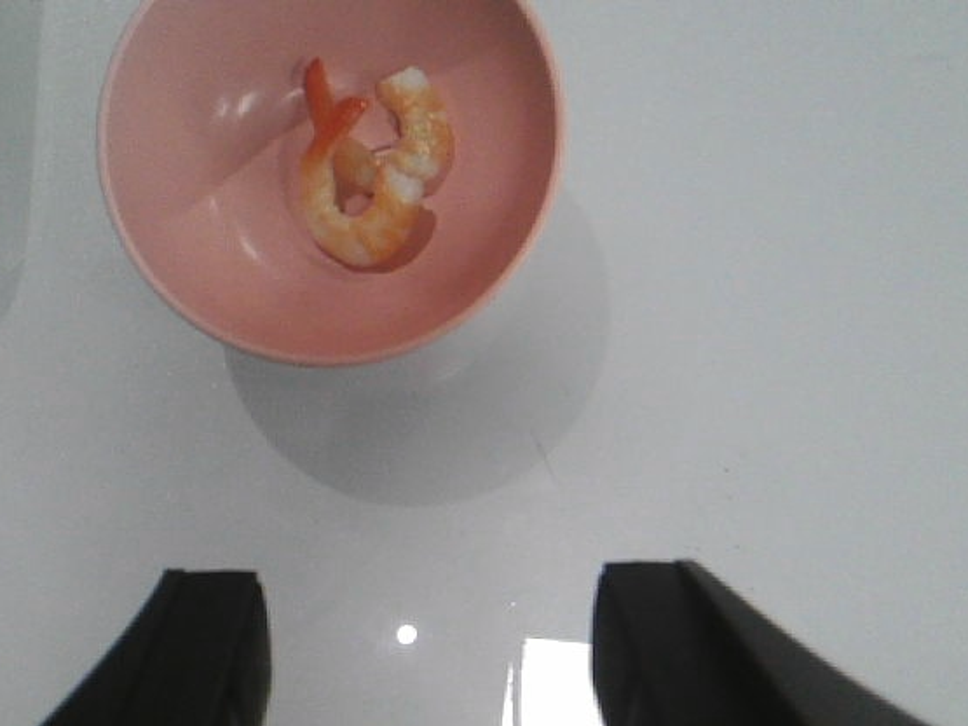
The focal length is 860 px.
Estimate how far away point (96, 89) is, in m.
0.315
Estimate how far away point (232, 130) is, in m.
0.292
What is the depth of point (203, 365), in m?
0.306
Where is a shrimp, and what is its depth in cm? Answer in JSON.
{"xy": [361, 239], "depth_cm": 29.1}
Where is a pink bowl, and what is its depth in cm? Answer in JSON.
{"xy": [203, 109], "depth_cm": 28.2}
